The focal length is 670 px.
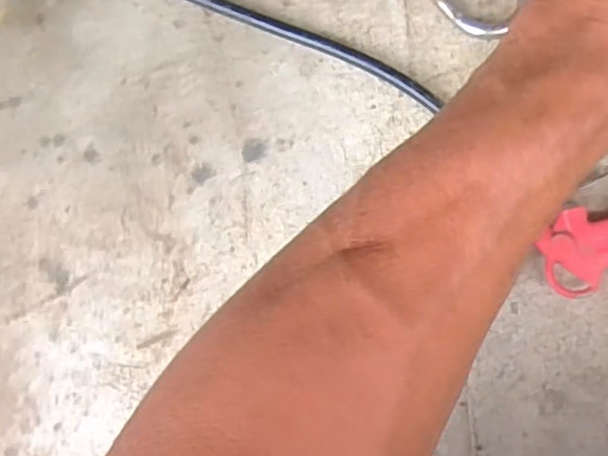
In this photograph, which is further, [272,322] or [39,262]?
[39,262]

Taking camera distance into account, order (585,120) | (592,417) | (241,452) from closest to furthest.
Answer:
1. (241,452)
2. (585,120)
3. (592,417)

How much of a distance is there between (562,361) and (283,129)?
24.4cm

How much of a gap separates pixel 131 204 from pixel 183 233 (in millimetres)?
44

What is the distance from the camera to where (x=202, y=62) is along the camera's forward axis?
1.607ft

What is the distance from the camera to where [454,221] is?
7.74 inches

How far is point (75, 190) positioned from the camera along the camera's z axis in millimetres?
495

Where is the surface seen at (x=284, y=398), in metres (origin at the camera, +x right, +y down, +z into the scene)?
(-0.004, 0.045, 0.180)

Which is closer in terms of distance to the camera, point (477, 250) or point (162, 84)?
point (477, 250)

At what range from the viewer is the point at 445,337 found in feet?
0.641

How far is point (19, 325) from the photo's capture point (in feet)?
1.609

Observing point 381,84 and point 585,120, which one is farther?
point 381,84

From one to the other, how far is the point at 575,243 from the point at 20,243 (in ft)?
1.240

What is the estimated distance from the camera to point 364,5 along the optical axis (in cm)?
47.3

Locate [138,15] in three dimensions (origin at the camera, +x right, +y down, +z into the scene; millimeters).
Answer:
(-118, -154, 500)

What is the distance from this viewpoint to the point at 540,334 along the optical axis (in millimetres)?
432

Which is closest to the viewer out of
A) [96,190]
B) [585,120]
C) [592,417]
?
[585,120]

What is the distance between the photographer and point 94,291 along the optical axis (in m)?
0.483

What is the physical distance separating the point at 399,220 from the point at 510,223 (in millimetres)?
34

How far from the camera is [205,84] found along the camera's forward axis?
0.488 m

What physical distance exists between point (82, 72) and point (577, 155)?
39.8 cm

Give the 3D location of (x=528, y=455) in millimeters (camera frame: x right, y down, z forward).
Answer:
(149, 150, 433)

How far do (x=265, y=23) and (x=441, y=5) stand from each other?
0.127 meters
